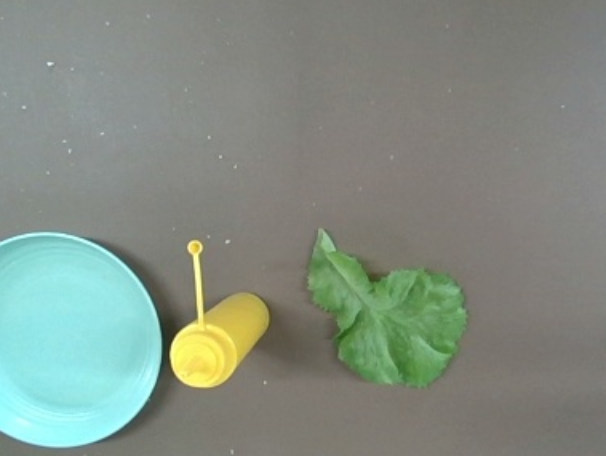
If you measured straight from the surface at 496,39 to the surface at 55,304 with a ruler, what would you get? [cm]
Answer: The distance of the surface at 496,39 from the surface at 55,304 is about 47 centimetres.
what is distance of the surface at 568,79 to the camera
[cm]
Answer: The range from the camera to the surface at 568,79 is 54 centimetres.
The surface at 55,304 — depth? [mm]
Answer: In camera coordinates, the surface at 55,304 has a depth of 598 millimetres.
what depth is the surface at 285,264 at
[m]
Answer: From the viewpoint of this photo, the surface at 285,264 is 0.58 metres away.
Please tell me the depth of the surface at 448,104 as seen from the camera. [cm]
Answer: Along the camera's viewing axis, the surface at 448,104 is 55 centimetres out.
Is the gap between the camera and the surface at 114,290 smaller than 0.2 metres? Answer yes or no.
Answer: no
